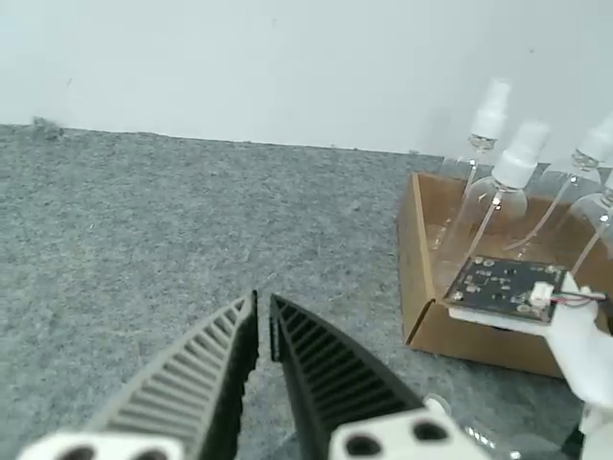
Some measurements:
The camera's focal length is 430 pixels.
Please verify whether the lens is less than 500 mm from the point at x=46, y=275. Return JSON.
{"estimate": true}

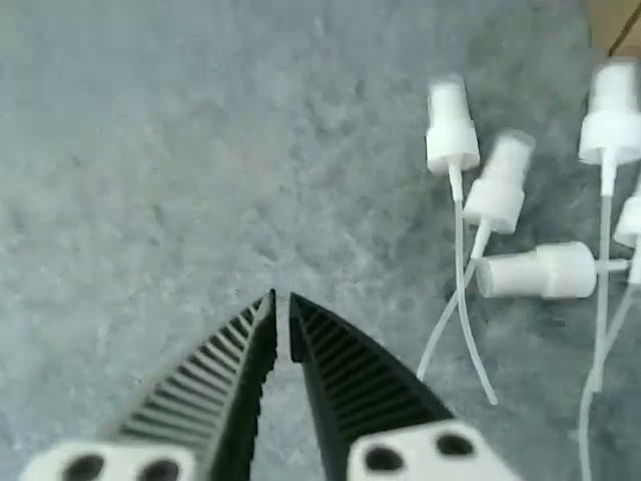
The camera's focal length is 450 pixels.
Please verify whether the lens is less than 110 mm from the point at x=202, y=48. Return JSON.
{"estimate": false}

